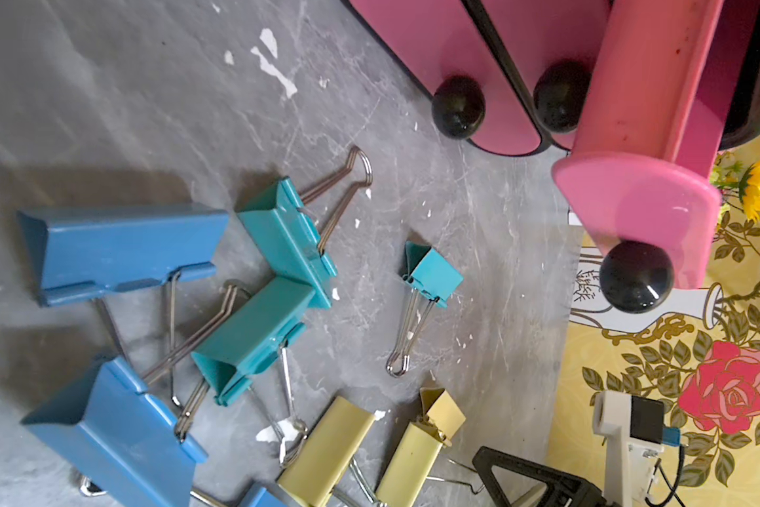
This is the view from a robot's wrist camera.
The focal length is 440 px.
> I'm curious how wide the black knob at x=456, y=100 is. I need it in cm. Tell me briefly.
Measured across, the black knob at x=456, y=100 comes to 2.9 centimeters.
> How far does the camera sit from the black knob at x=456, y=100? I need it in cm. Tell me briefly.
The black knob at x=456, y=100 lies at roughly 23.8 centimeters from the camera.
